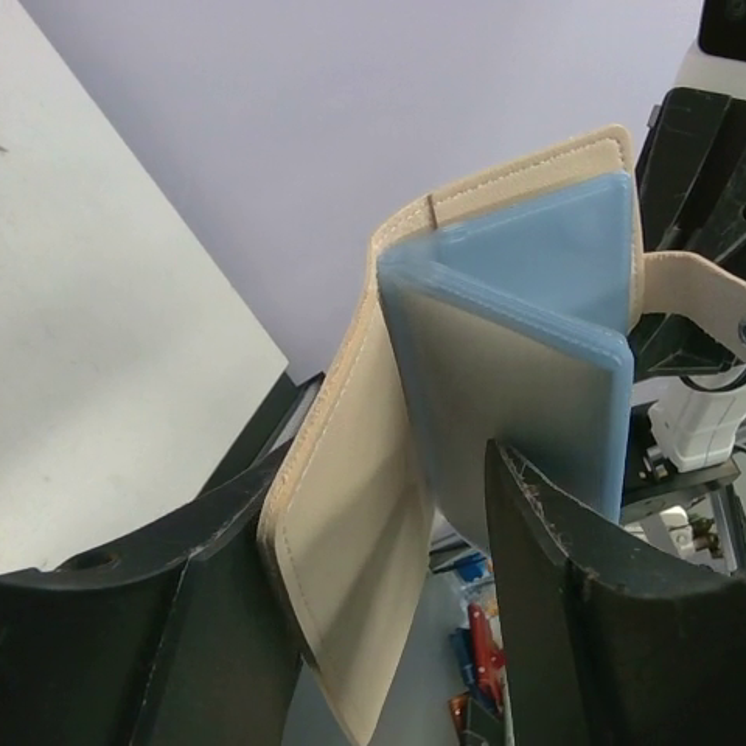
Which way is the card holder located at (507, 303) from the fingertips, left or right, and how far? 21mm to the right
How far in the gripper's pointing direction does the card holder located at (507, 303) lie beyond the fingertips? around 5mm
